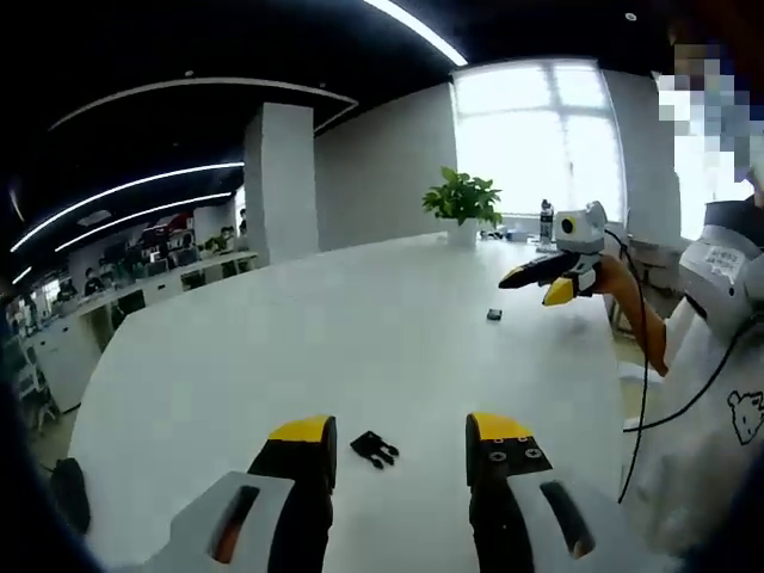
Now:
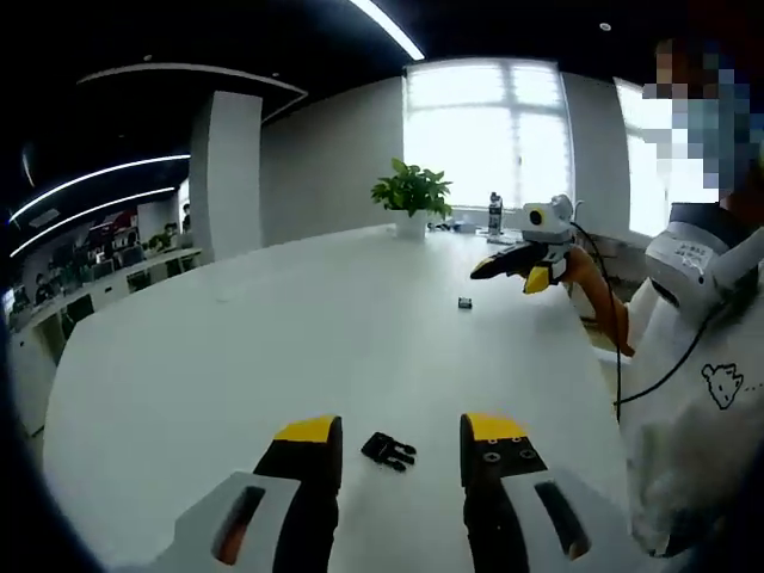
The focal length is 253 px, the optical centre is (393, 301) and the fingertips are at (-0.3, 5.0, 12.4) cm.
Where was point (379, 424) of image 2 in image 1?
[380, 426]
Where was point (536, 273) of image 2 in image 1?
[559, 285]
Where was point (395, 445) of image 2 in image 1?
[382, 445]
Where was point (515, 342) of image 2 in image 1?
[540, 355]
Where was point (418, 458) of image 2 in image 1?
[401, 459]
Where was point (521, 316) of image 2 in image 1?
[550, 329]
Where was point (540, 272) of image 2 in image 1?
[563, 284]
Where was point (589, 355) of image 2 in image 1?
[611, 371]
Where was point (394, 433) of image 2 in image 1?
[390, 435]
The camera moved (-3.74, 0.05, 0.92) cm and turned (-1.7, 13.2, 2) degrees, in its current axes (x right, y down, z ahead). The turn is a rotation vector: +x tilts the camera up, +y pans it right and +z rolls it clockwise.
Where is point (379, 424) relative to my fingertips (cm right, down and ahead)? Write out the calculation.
In image 1: (380, 426)
Lens distortion: small
Without the rotation = (380, 426) rotated by (1.7, -13.2, -2) degrees = (325, 423)
Shift in x = 325 - 379 = -54 px
Pixels from centre = 325 - 393 = -68 px
Depth = (focal length * move right - pixels from centre * move ahead) / shift = (253 * (-3.74) - (-68) * 0.92) / (-54) = (-946.22 - (-62.56)) / (-54) = -883.66 / (-54) = 16.4 cm
Right of the camera: about -1.0 cm
Down from the camera: about 8.7 cm
From the fingertips = (right, down, depth) - fingertips = (-1.0, 8.7, 16.4) - (-0.3, 5.0, 12.4) = (-0.7, 3.7, 4.0) cm
Would the fingertips close on that exact spot? no
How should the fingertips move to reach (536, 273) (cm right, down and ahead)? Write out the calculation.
In image 1: (559, 285)
Lens distortion: too large to triangulate
Depth: about 27.3 cm
Right of the camera: about 17.5 cm
Down from the camera: about -3.3 cm
From the fingertips = (right, down, depth) - fingertips = (17.5, -3.3, 27.3) - (-0.3, 5.0, 12.4) = (17.8, -8.3, 14.9) cm
Would the fingertips close on that exact spot? no
